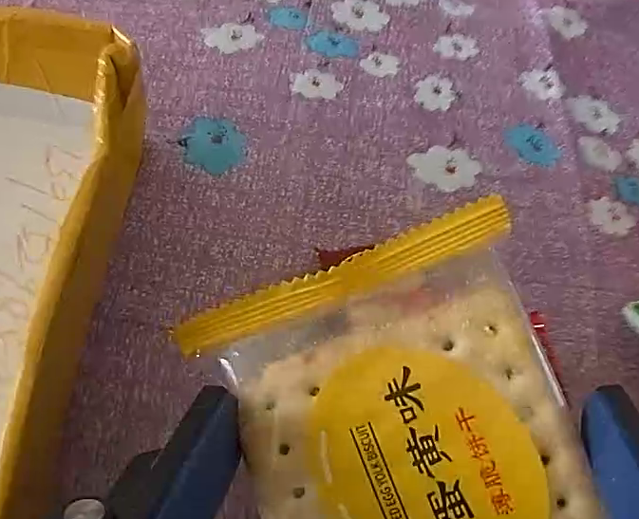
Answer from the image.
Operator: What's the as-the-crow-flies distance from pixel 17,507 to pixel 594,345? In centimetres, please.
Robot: 17.5 centimetres
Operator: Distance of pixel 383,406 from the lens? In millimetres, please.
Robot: 112 millimetres
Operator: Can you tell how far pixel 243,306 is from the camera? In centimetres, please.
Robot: 13.2 centimetres
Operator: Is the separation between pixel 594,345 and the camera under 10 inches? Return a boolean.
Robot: true
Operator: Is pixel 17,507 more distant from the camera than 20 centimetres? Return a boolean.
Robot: false
